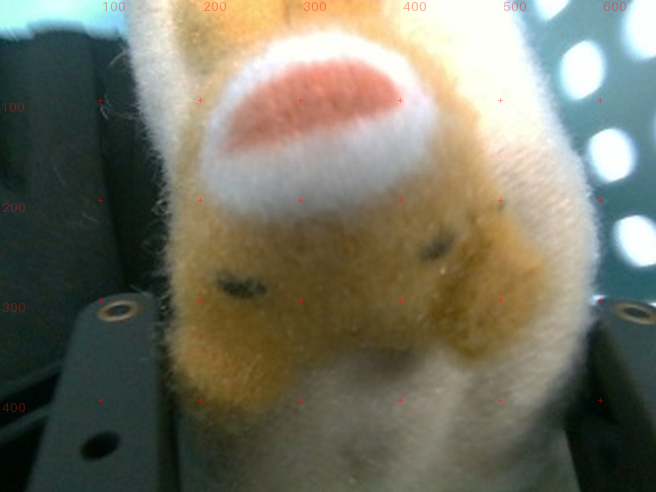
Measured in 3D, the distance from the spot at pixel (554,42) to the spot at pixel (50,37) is 10.5 centimeters.
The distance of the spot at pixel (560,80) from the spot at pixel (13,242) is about 10.7 centimeters.
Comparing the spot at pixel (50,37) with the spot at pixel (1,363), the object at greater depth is the spot at pixel (50,37).
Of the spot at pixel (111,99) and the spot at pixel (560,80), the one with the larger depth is the spot at pixel (111,99).
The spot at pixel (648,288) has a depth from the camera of 6.8 centimeters.
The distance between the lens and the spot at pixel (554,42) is 7.5 centimeters.
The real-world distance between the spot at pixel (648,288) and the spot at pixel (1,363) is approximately 10.9 centimeters.
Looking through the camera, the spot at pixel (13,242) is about 9.1 centimeters away.
